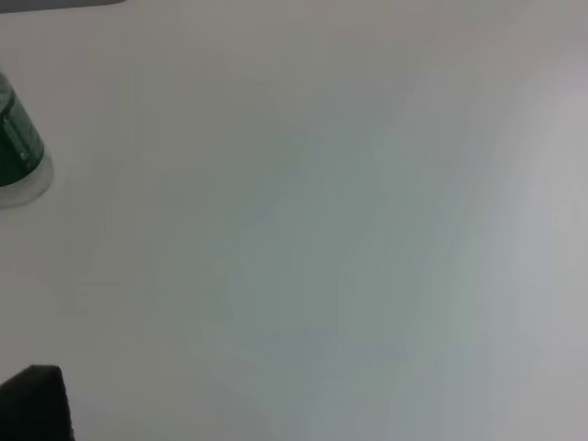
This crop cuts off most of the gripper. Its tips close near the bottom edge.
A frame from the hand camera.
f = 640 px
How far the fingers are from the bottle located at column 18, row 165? 12.4 in
